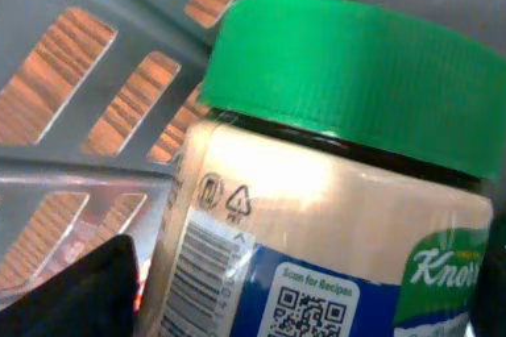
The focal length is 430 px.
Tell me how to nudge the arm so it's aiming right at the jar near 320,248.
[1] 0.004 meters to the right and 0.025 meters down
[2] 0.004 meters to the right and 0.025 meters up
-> 2
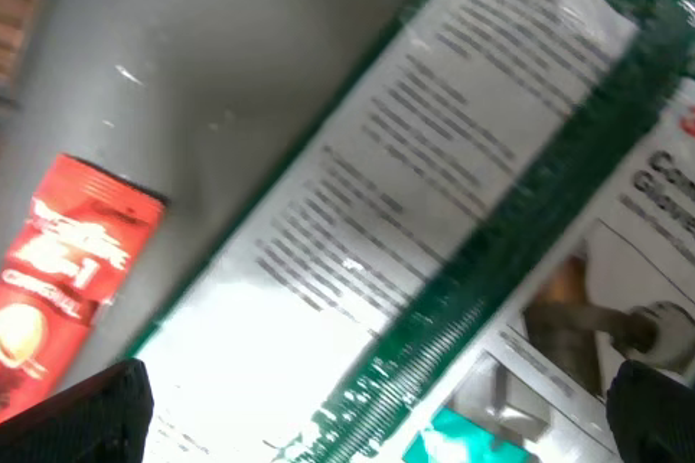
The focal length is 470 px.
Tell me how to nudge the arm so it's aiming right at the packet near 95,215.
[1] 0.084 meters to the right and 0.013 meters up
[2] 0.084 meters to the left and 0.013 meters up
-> 2
